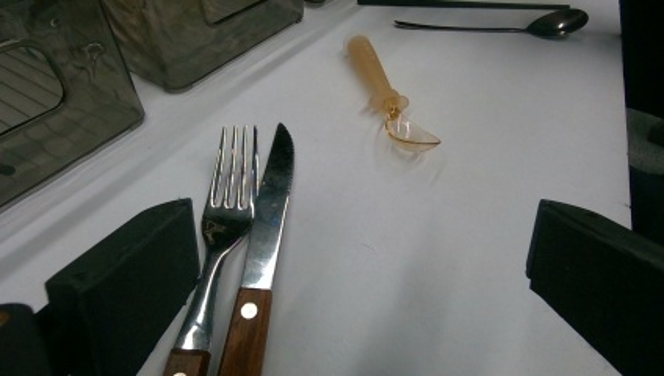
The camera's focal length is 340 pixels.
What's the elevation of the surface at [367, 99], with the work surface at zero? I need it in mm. About 0 millimetres.
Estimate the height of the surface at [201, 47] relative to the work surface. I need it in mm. About 22 millimetres.
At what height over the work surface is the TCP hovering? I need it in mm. About 45 millimetres.
